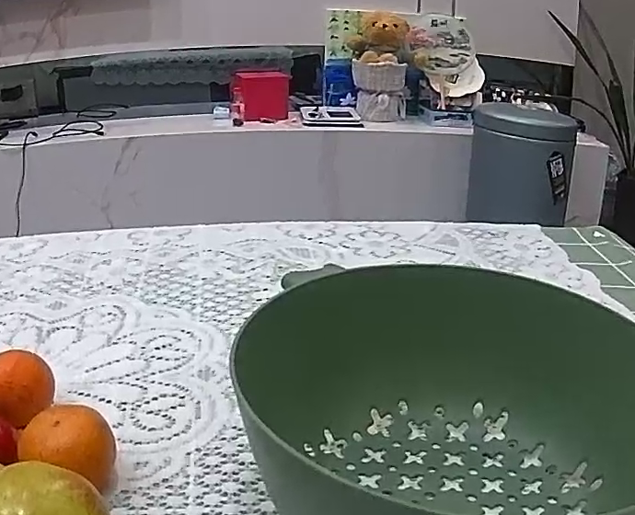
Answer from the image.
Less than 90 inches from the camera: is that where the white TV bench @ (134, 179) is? yes
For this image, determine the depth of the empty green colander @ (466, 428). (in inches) 14.3
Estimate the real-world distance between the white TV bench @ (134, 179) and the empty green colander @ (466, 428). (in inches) 56.9
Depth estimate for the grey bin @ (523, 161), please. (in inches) 60.5
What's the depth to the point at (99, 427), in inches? 12.0
